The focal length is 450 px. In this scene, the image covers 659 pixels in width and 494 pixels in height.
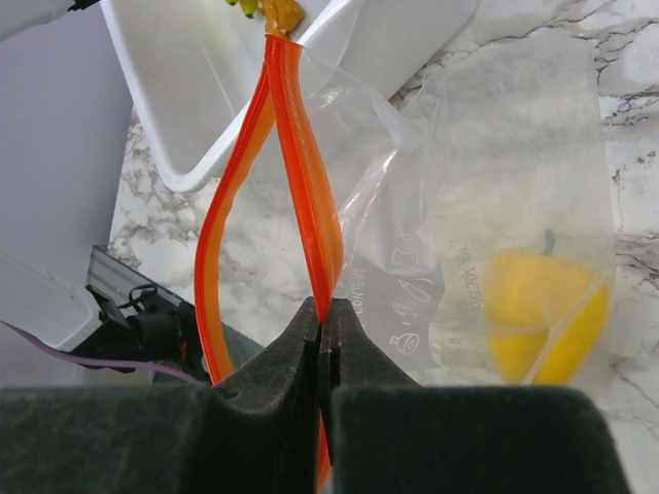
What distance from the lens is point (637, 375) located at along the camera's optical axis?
285 mm

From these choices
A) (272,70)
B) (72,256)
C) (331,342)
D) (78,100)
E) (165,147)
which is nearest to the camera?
(331,342)

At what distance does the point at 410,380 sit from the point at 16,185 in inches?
30.59

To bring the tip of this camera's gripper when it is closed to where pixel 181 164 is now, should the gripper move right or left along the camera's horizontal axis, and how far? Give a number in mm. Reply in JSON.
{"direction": "left", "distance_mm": 128}

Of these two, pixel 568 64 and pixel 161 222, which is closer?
pixel 568 64

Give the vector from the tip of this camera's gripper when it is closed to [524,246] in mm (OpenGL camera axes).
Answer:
(150, 20, -186)

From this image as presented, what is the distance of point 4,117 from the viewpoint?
64.7 cm

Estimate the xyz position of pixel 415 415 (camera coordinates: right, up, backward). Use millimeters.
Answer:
(6, -12, -32)

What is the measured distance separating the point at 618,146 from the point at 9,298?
0.523 metres

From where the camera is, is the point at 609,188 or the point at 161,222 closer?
the point at 609,188

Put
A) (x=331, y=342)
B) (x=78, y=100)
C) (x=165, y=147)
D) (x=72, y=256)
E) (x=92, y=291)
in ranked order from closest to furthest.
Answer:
1. (x=331, y=342)
2. (x=165, y=147)
3. (x=92, y=291)
4. (x=78, y=100)
5. (x=72, y=256)

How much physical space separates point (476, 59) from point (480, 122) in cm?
5.6

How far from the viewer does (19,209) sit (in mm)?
691

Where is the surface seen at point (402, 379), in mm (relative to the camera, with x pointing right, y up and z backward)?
(13, -24, -80)

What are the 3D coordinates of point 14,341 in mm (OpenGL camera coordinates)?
(-509, -153, -736)

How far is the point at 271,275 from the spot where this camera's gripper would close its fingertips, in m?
0.368

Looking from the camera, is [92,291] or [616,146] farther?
[92,291]

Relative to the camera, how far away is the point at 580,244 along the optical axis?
0.312 metres

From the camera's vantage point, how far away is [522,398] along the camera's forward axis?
0.033 metres

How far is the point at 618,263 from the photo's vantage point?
0.296 m

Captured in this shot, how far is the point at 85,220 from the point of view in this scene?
30.27 inches

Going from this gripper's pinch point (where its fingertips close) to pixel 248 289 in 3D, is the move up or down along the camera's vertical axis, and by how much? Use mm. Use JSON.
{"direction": "down", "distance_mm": 31}

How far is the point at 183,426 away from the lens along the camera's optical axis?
0.106 ft

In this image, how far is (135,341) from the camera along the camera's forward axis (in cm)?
53.8

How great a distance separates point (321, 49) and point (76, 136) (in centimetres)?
58.2

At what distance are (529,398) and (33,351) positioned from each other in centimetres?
90.5

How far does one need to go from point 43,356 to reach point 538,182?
0.819 meters
